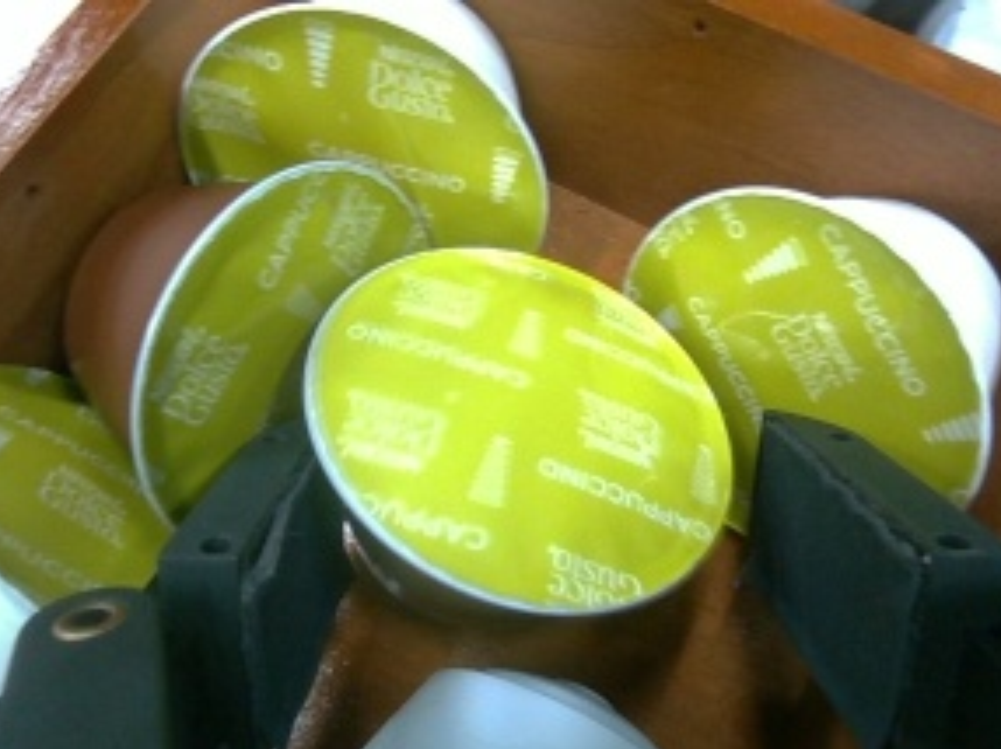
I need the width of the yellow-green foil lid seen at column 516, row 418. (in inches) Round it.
2 in.
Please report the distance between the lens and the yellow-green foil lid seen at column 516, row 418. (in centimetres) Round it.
8 cm.
